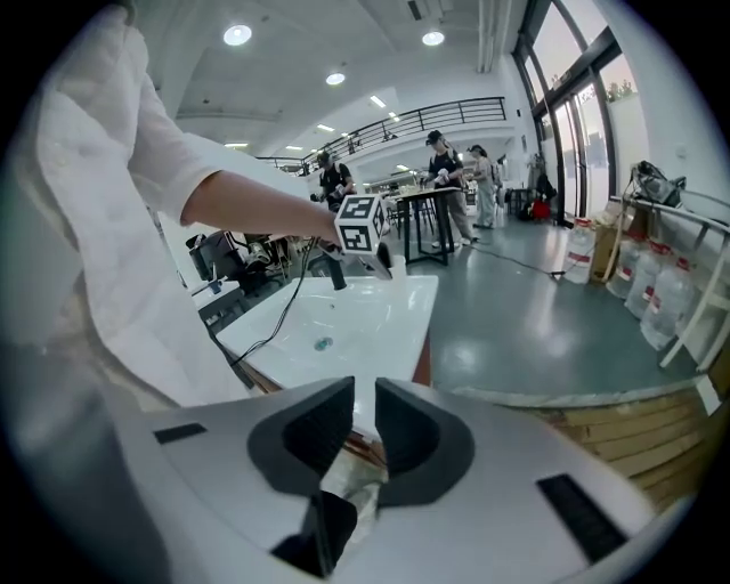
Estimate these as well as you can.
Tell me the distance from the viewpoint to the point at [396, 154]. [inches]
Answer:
186.0in
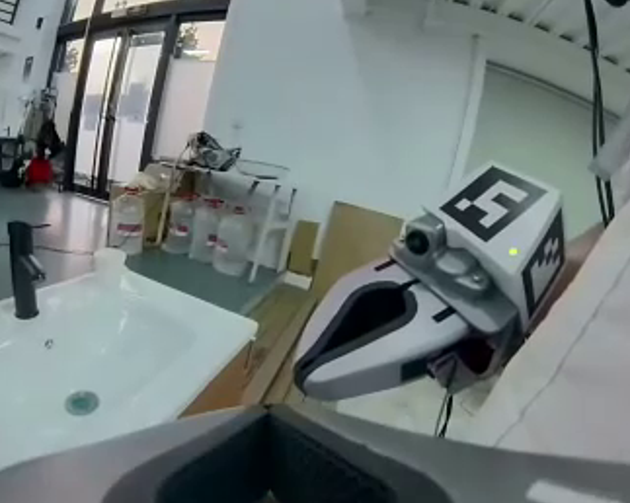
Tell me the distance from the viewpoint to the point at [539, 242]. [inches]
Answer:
5.9in
